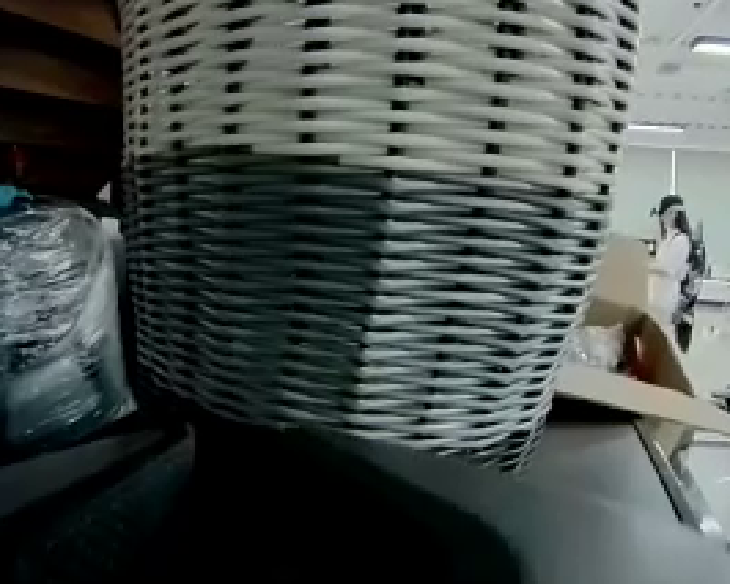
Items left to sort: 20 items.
In the actual world, point 492,426 is how far from the basket @ 374,135 in cm? Format: JSON -> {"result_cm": 16.9}
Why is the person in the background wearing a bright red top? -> The person in the background is wearing a white top, not a bright red one.
Which is the far one, the basket @ 374,135 or point 492,426? Format: JSON -> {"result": "point 492,426"}
closer one? point 59,281 / point 204,146
Format: JSON -> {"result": "point 204,146"}
Distance from camera to point 391,143: does it exceed 12 cm? Format: JSON -> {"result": true}
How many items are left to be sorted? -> There are 20 items left to be sorted.
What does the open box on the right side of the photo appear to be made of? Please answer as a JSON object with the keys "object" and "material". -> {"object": "open box", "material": "cardboard"}
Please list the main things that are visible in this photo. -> Woven basket, open box, plastic-wrapped item, person, ceiling lights
